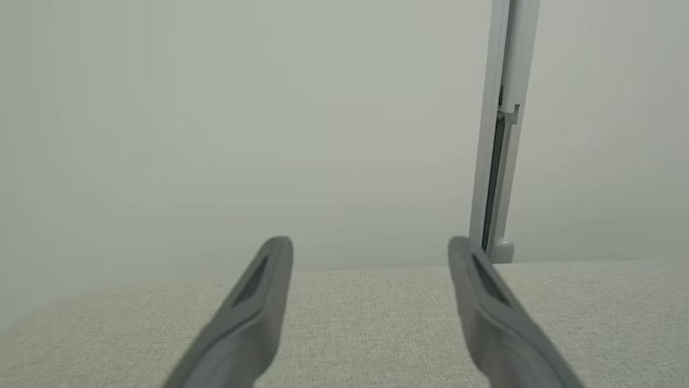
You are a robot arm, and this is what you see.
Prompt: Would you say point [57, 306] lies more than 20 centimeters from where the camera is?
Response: Yes

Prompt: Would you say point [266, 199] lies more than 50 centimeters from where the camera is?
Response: Yes

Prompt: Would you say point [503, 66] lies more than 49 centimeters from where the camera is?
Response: Yes

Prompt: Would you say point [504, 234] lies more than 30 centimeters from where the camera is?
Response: Yes

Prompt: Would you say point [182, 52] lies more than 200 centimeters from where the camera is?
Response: No

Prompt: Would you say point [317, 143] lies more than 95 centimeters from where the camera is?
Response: No

